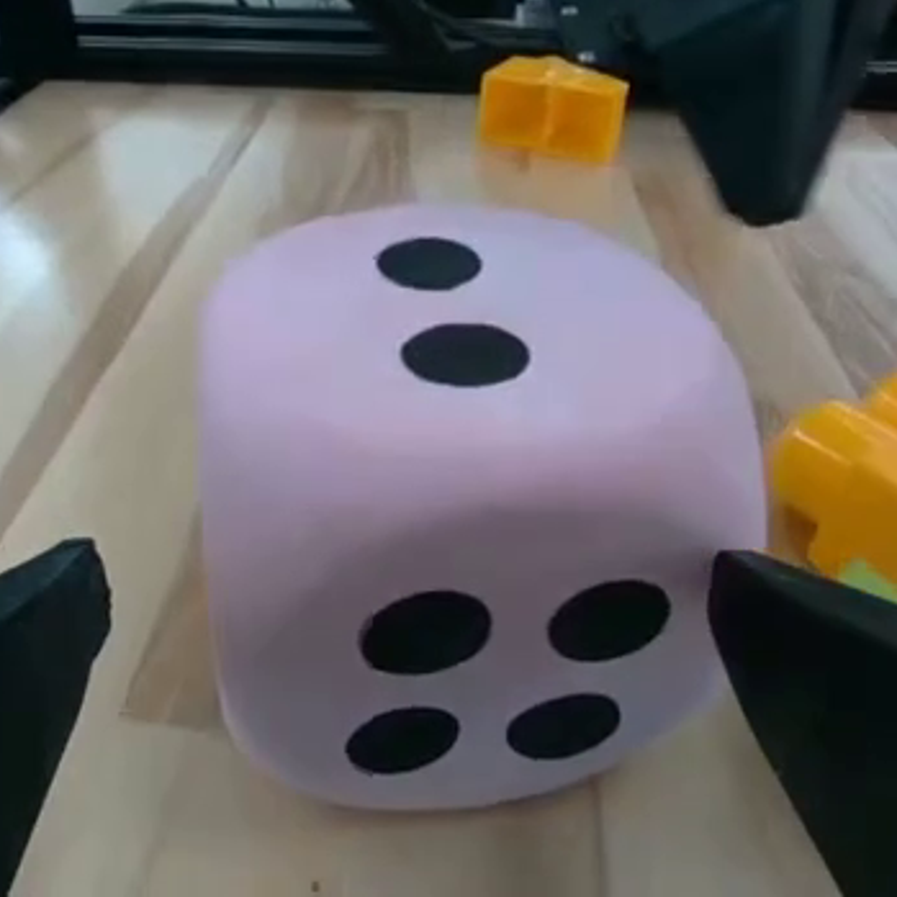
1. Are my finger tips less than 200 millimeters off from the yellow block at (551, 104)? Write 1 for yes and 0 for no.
0
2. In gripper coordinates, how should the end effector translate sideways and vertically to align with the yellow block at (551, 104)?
Move the gripper 89 millimeters right and 65 millimeters up.
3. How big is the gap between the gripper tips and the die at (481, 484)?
The gap is 19 millimeters.
